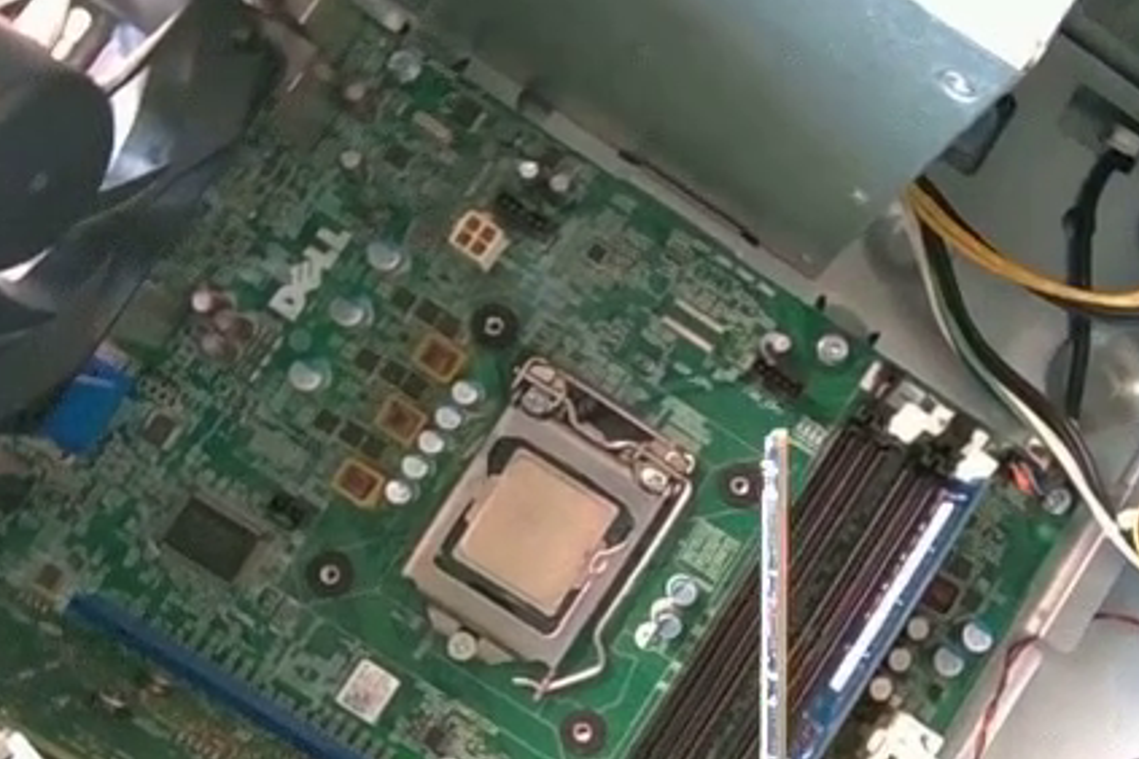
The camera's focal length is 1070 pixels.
- the square silver processor at pixel <539, 539> breadth: 2 inches.
- distance camera to the square silver processor at pixel <539, 539>: 11 inches.
- the motherboard at pixel <335, 641> / the black fan at pixel <60, 68> distance: 6 inches.
